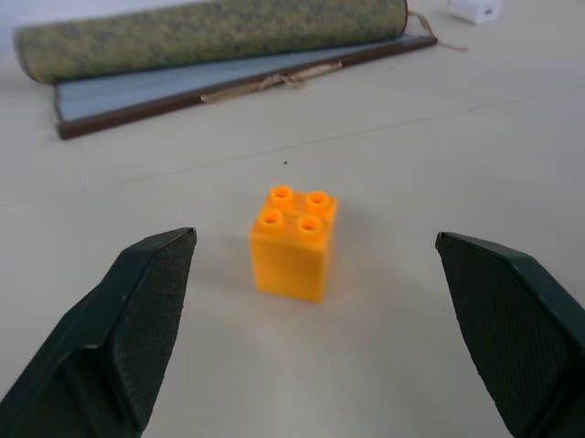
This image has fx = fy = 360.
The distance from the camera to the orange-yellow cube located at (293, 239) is 5.4 inches.
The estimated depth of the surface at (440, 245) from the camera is 4.0 inches.
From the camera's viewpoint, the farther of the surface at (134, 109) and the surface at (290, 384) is the surface at (134, 109).
